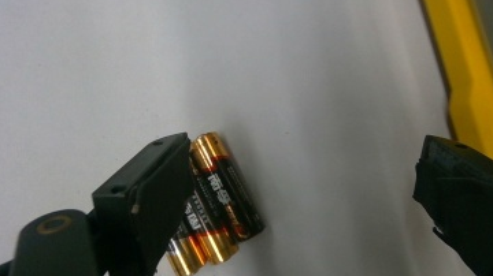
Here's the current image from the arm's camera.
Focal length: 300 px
the black-and-copper battery at column 210, row 153 depth from viewpoint: 13.0 cm
object width the black-and-copper battery at column 210, row 153: 1.2 cm
object length the black-and-copper battery at column 210, row 153: 4.9 cm
